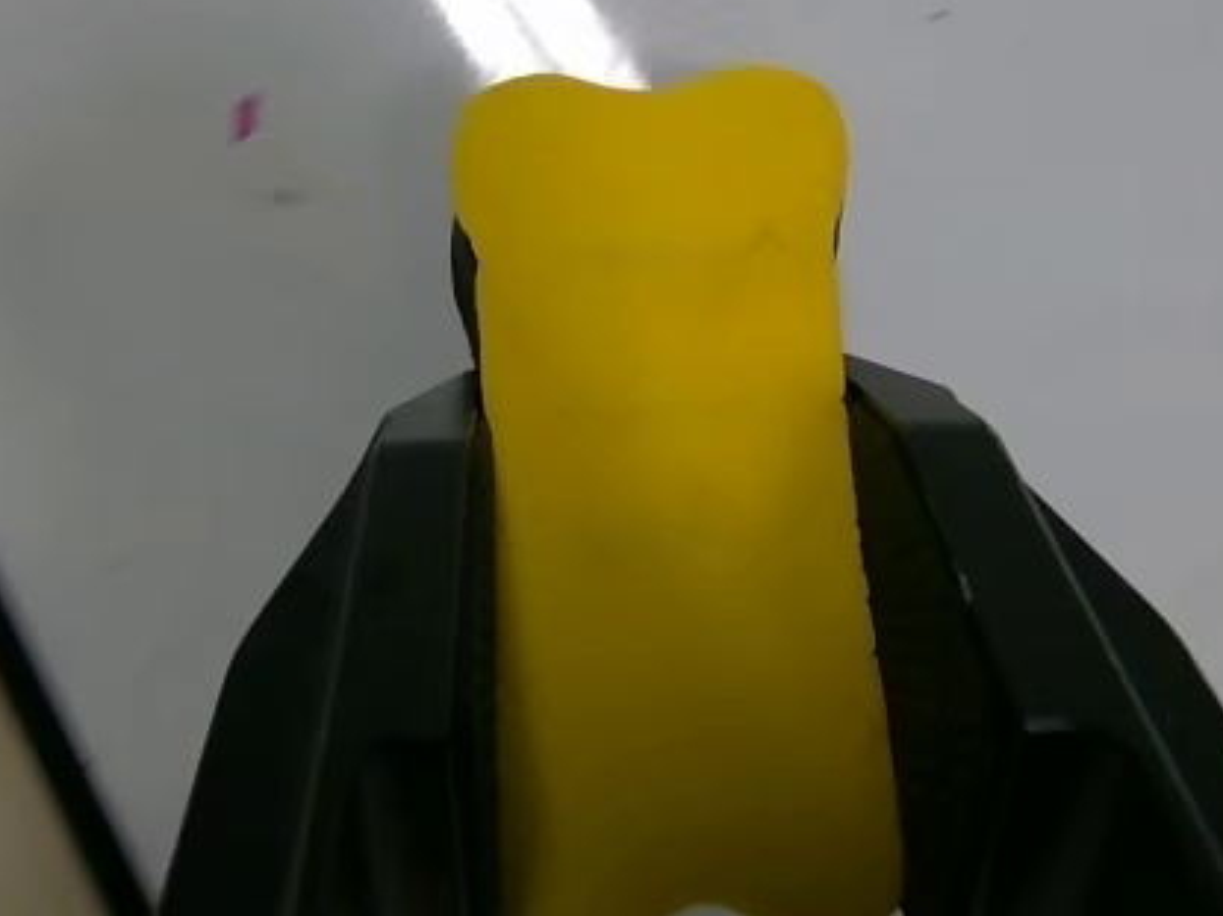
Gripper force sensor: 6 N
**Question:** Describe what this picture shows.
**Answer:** A long yellow object with a wavy top edge sits between dark gripper jaws, in front of a shiny pale surface with a few small marks.

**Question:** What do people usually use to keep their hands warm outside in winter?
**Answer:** Gloves or mittens

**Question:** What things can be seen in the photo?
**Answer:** Yellow object, black gripper jaws, pale surface

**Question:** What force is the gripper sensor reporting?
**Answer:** The gripper force sensor reads 6 N.

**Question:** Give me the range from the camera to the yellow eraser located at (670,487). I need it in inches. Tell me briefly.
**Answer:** 3.1 inches or so.

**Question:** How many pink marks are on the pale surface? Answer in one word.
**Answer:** One

